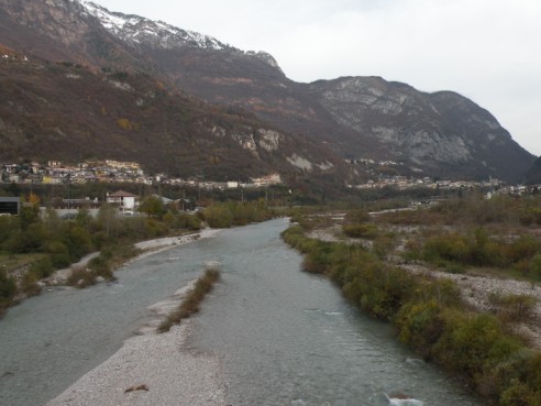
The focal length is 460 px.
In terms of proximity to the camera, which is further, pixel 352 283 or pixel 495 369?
pixel 352 283

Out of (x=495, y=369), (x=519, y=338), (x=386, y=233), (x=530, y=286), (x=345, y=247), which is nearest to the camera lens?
(x=495, y=369)

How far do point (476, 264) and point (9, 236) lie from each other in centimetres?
3735

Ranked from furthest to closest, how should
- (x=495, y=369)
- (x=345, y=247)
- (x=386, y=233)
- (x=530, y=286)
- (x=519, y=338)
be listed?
1. (x=386, y=233)
2. (x=345, y=247)
3. (x=530, y=286)
4. (x=519, y=338)
5. (x=495, y=369)

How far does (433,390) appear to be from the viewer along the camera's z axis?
11529 mm

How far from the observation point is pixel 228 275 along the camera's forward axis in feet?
103

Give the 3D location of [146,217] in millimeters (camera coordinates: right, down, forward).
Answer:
(-16631, 2005, 63577)

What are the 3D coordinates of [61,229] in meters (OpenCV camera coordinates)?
(-19.29, 2.50, 43.93)

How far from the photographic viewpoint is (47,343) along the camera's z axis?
55.3 feet

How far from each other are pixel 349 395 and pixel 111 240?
140 feet

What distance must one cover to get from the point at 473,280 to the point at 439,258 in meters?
7.00

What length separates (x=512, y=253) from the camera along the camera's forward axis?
30451mm

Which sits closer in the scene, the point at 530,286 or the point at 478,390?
the point at 478,390

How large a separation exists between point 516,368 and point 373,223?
5384cm

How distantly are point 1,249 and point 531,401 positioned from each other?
4133cm

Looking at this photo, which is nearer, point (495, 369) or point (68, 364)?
point (495, 369)

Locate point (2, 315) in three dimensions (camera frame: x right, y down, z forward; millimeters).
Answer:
(-11884, 5023, 21192)

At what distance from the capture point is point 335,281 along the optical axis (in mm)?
27890

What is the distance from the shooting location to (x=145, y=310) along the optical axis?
21.7m

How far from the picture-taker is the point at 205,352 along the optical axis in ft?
50.3

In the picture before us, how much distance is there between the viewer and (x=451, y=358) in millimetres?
12669

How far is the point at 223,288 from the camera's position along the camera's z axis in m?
26.8

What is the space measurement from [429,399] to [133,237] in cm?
4825
